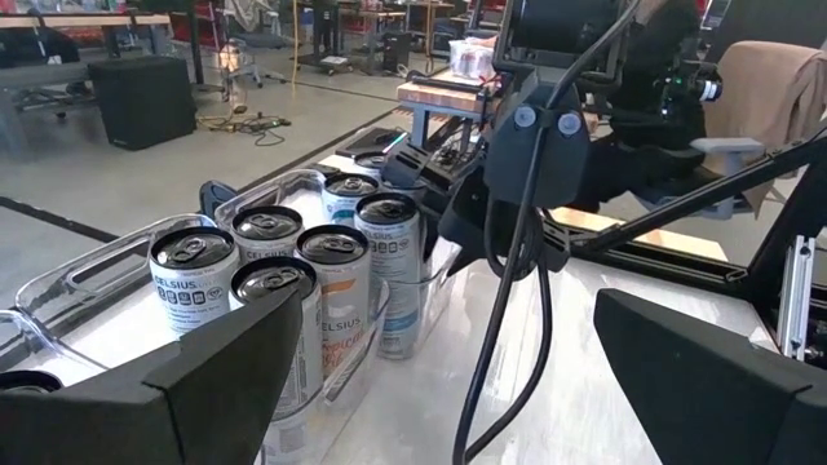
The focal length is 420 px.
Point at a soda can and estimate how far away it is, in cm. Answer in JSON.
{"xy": [268, 227], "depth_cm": 33.2}
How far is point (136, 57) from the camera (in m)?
3.424
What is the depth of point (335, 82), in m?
5.248
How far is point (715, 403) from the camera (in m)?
0.070
